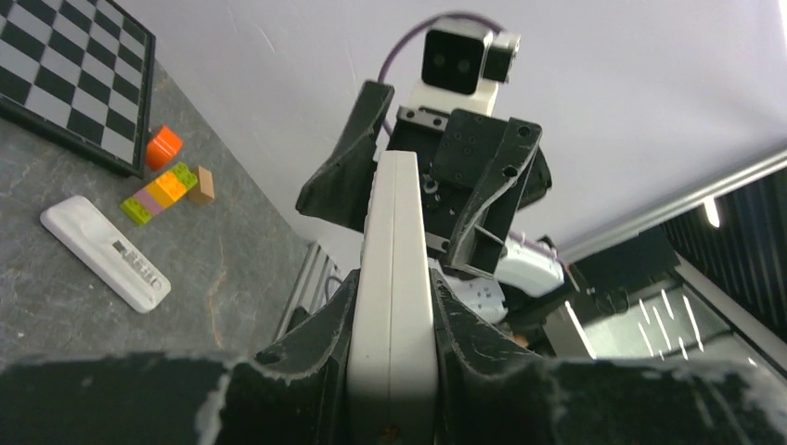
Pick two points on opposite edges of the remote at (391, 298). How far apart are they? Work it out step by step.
Physical size ≈ 1.8 cm
Endpoints: (356, 298), (431, 298)
Apparent size = 431 − 356 = 75 px
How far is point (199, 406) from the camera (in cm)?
3.7
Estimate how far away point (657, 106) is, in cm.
72.6
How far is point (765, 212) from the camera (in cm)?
330.0
